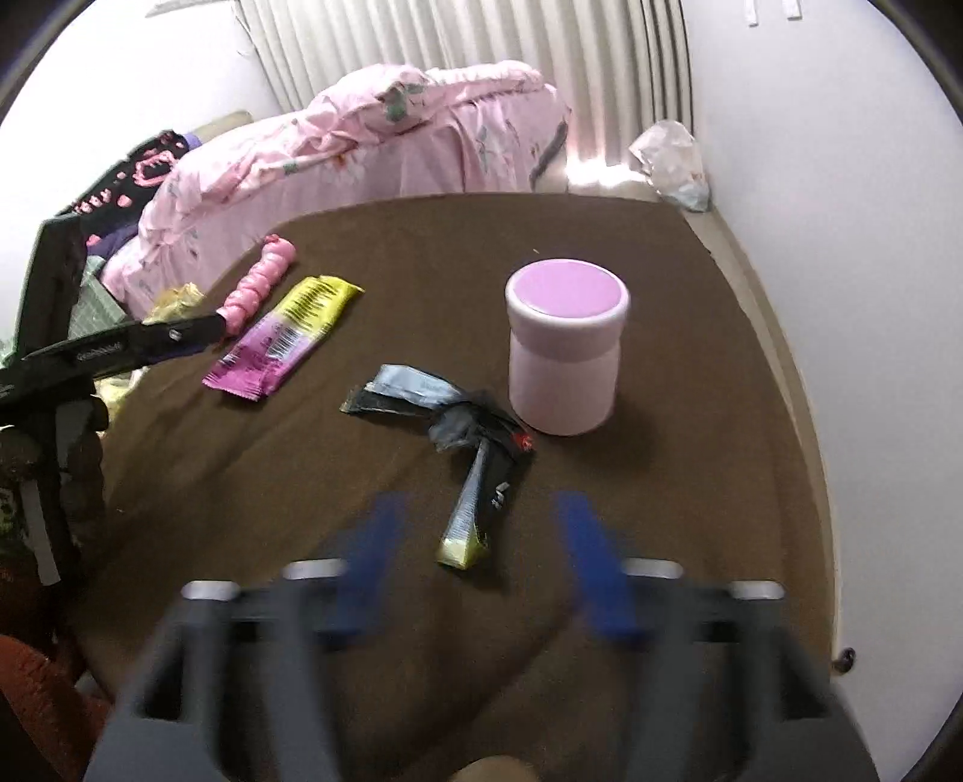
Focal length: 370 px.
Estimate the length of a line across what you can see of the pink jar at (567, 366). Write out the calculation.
True span ≈ 8.0 cm
Edges: (567, 258), (567, 436)
Apparent span = 436 - 258 = 178 px
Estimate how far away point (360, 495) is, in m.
0.162
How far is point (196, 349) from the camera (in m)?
0.175
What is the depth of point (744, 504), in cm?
13.2
